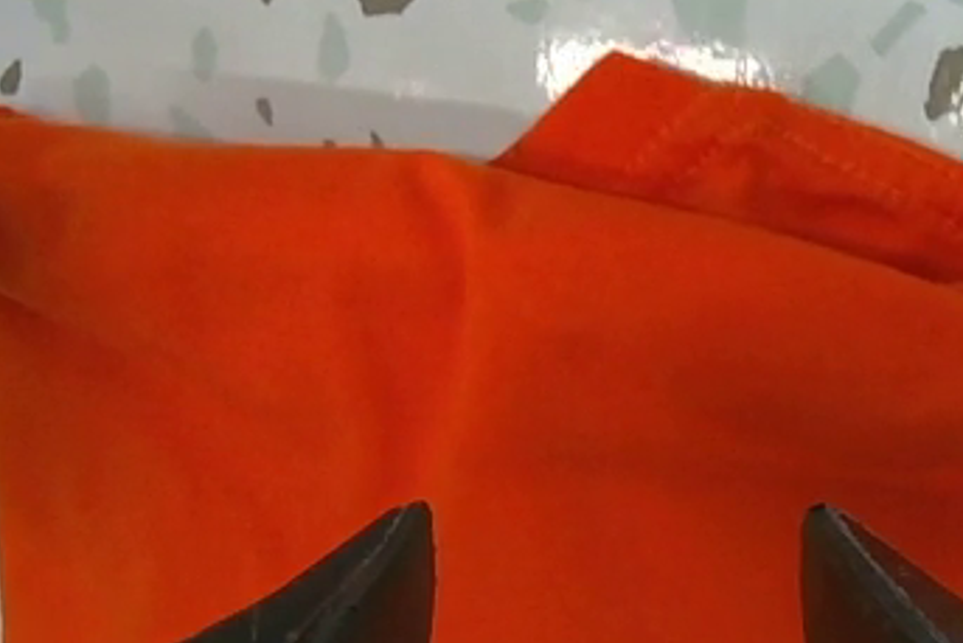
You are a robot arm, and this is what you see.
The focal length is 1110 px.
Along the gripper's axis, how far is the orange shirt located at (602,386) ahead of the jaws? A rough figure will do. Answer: 4 cm
